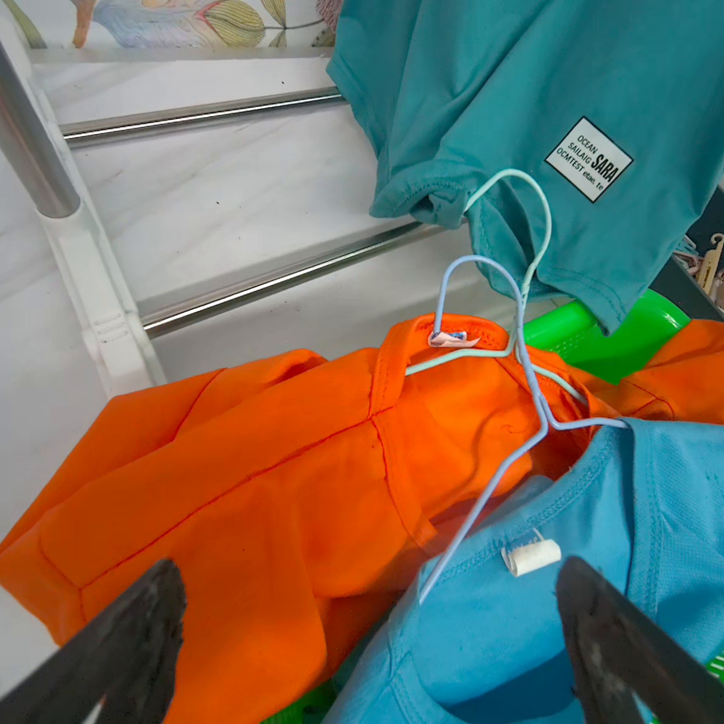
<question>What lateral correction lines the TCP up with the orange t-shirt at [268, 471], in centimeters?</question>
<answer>4.0 to the left</answer>
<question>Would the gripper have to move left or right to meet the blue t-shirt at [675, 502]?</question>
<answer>right</answer>
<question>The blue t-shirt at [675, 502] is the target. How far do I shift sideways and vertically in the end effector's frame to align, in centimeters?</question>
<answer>17.4 to the right / 8.9 down</answer>
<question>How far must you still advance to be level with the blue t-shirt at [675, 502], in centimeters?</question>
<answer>10.9</answer>
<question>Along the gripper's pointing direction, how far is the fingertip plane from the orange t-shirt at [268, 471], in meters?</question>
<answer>0.057</answer>
